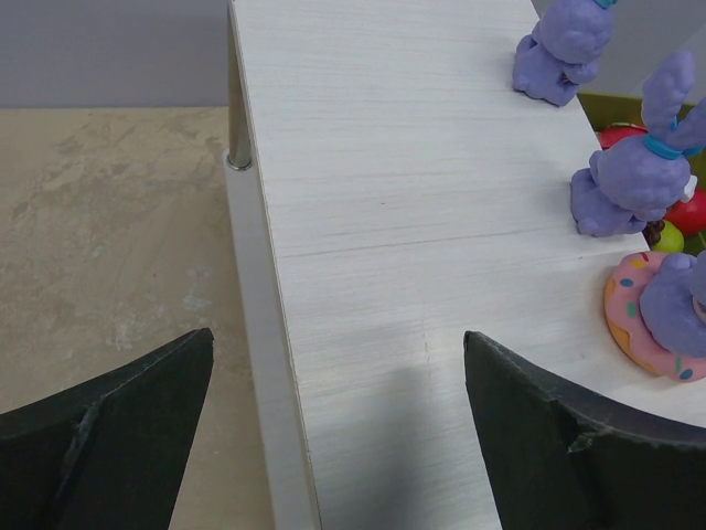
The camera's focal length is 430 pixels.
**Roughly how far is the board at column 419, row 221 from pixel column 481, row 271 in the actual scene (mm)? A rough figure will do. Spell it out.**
thirty-six millimetres

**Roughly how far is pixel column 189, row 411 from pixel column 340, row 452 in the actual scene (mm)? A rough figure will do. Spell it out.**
fifty-five millimetres

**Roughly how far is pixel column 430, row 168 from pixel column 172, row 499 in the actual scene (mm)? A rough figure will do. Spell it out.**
one hundred seventy millimetres

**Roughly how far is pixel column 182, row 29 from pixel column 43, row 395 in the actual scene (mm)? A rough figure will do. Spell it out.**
four hundred twenty-three millimetres

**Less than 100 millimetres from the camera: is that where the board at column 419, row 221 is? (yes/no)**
no

